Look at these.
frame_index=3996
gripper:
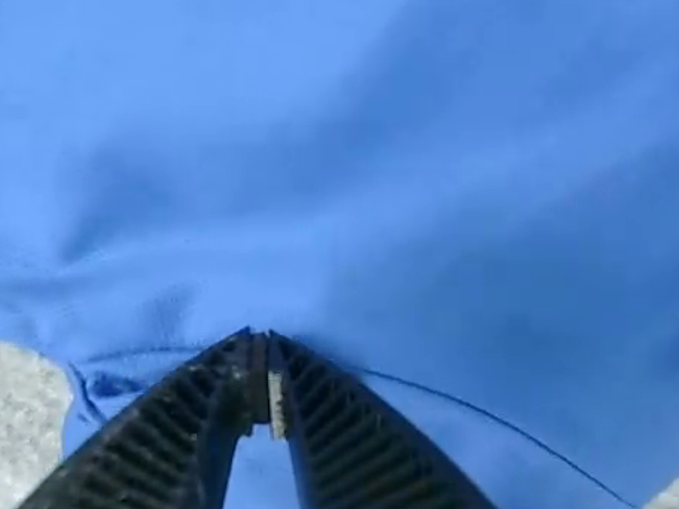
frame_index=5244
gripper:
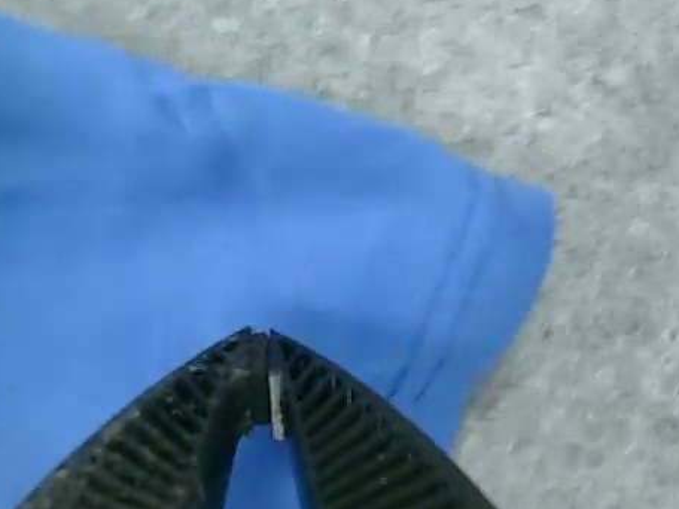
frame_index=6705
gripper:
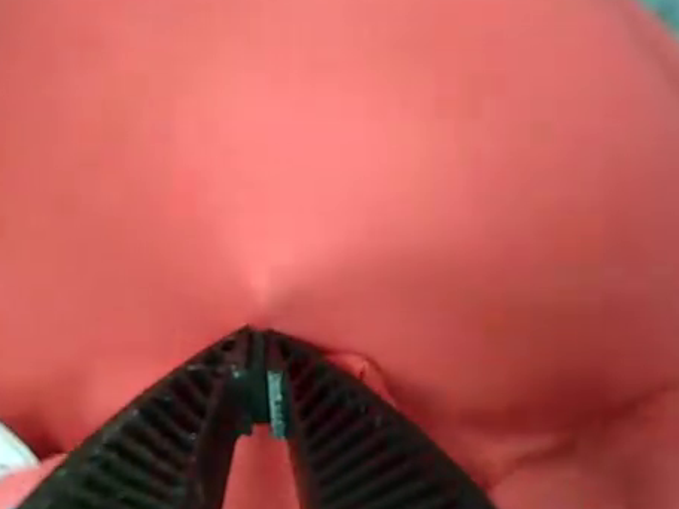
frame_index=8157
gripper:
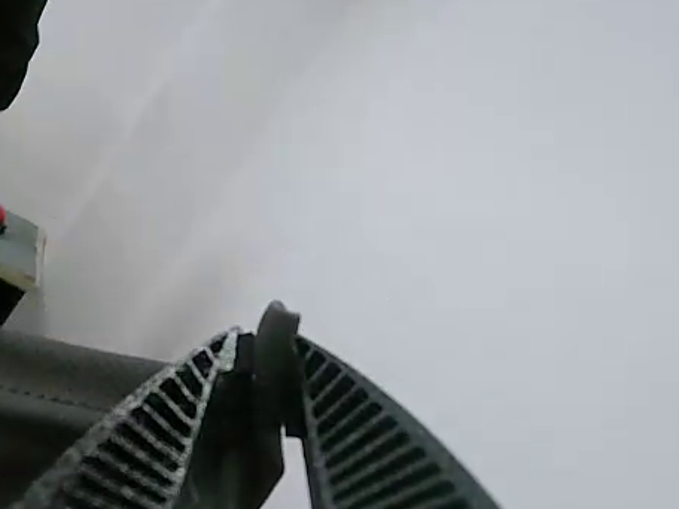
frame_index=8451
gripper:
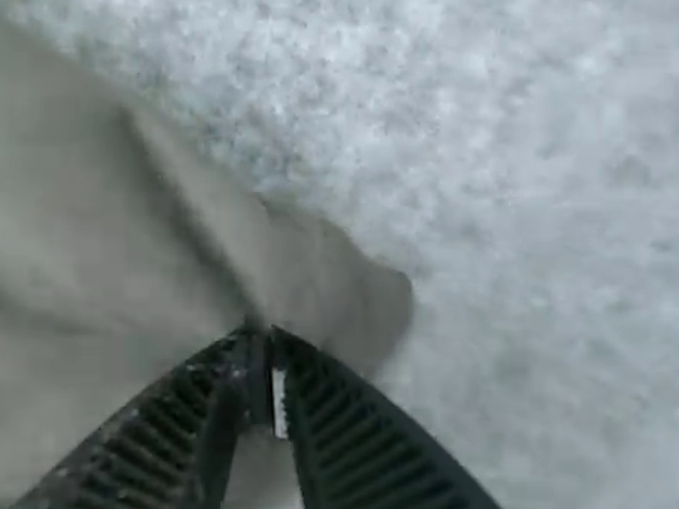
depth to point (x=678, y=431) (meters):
0.155
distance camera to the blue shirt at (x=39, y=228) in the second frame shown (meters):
0.139
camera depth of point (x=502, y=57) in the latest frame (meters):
0.123
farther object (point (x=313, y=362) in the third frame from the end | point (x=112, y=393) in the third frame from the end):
point (x=112, y=393) in the third frame from the end
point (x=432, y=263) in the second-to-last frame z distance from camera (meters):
0.732
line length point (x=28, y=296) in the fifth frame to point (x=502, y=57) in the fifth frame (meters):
0.097
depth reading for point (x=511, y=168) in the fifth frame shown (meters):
0.130
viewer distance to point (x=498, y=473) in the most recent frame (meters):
0.153
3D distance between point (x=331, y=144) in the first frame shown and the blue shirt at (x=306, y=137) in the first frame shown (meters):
0.005
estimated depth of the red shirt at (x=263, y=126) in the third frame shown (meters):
0.111
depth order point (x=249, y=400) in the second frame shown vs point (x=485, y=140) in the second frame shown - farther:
point (x=485, y=140) in the second frame shown
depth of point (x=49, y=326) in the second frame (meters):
0.141
